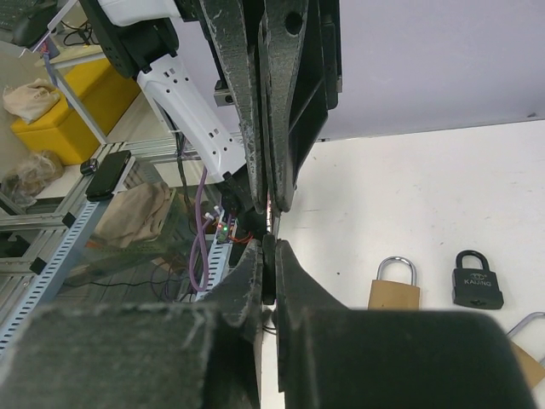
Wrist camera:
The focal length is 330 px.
camera-to-spot at pixel column 236, row 284 distance - 9 centimeters
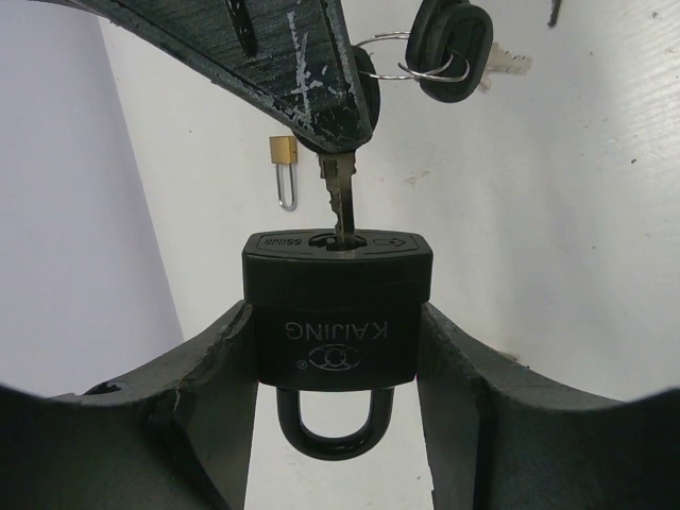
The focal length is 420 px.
camera-to-spot at pixel column 48, row 276 distance - 59 centimeters
